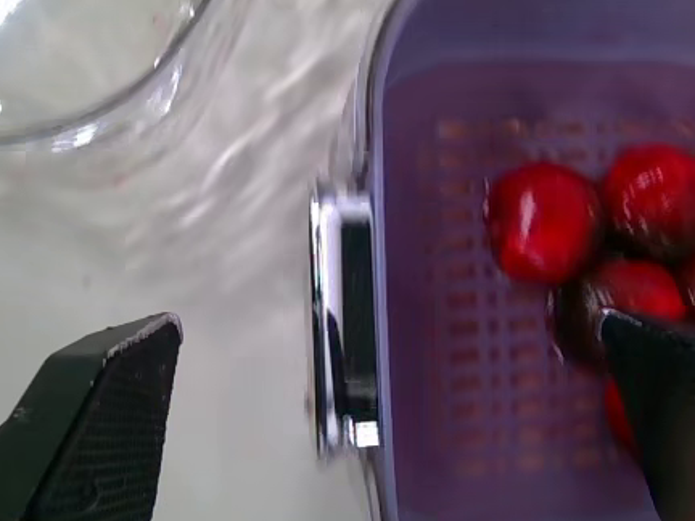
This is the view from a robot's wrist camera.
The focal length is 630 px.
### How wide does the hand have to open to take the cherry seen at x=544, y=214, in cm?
roughly 2.9 cm

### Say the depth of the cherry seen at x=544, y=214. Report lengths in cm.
roughly 16.2 cm

